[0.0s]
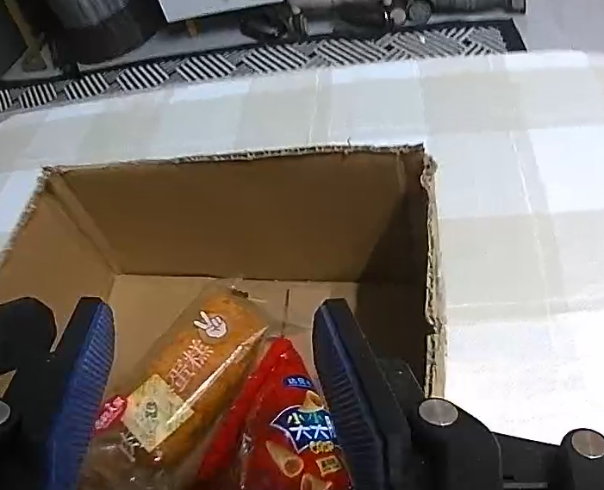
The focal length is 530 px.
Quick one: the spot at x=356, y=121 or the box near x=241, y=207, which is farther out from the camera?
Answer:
The spot at x=356, y=121 is the farther one.
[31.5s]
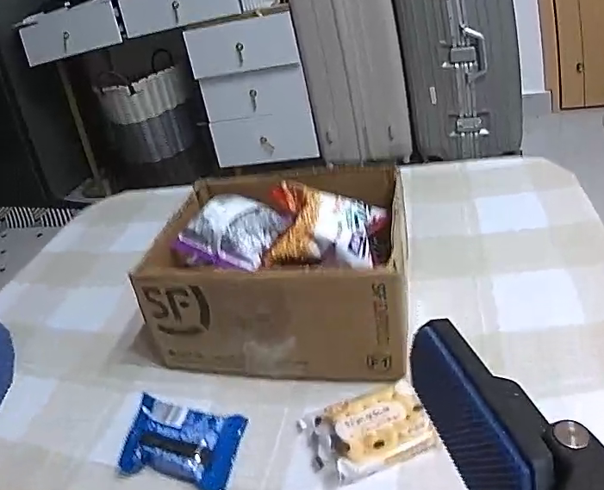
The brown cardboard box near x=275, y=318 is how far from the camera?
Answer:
Approximately 40.4 cm.
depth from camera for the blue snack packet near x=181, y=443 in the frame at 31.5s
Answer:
About 36.5 cm.
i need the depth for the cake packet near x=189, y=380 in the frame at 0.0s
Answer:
Close to 25.0 cm.
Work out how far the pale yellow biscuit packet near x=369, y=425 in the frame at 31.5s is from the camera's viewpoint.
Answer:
Looks like 36.8 cm.
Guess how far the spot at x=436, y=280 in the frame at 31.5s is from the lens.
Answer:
52.1 cm from the camera.
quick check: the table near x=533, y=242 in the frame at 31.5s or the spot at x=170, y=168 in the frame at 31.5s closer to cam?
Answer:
The table near x=533, y=242 in the frame at 31.5s, it seems.
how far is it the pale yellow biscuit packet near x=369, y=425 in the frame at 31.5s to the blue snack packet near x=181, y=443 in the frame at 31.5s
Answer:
About 13.6 cm.
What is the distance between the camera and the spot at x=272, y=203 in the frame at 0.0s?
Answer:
Maybe 27.0 cm.
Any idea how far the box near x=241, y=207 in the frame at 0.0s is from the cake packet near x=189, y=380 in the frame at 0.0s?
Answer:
Straight line: 9.3 cm.
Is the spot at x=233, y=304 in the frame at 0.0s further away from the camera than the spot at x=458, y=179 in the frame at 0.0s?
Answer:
Nope.
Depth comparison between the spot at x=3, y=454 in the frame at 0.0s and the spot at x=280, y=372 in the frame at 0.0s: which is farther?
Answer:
I'd go with the spot at x=280, y=372 in the frame at 0.0s.
